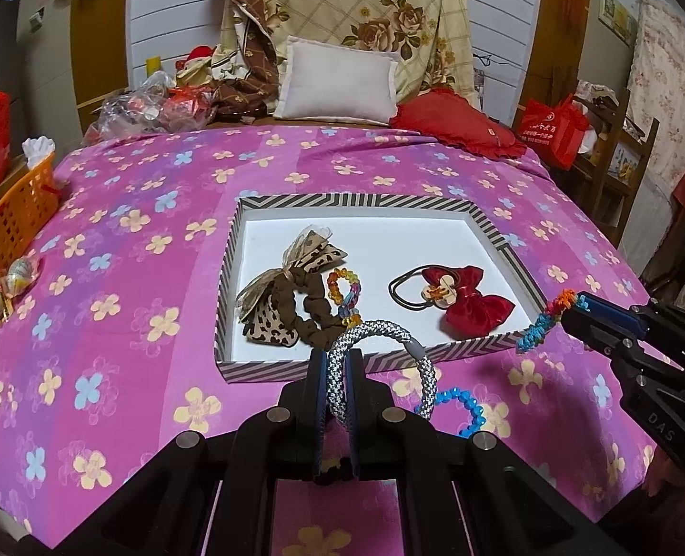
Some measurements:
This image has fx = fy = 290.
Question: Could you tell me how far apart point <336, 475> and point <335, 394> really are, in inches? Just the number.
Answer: 4.1

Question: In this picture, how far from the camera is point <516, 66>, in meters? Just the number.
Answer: 0.893

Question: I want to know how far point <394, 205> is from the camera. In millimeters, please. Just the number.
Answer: 383

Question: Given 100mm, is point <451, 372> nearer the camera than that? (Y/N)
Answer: N

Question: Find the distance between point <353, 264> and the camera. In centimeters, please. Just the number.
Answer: 32.3

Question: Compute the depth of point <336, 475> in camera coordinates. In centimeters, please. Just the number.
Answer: 16.6

